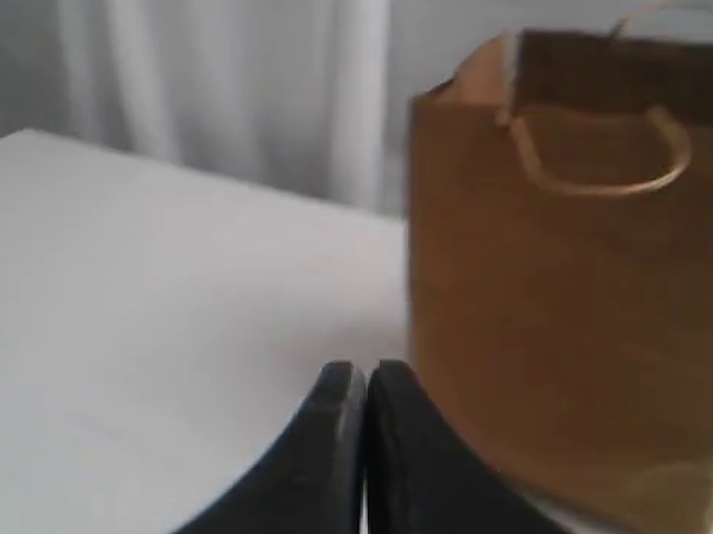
The image puts the bag seen at [598, 278] at a depth of 39.4 cm.
The image puts the point at [491, 96] at a depth of 48.5 cm.
The image puts the point at [509, 18] at a depth of 76.0 cm.
The image puts the point at [464, 413] at a depth of 48.6 cm.
The image puts the point at [547, 228] at a depth of 39.8 cm.
The image puts the point at [416, 341] at a depth of 48.9 cm.
Checking the point at [601, 2] against the point at [53, 423], the one with less depth is the point at [53, 423].
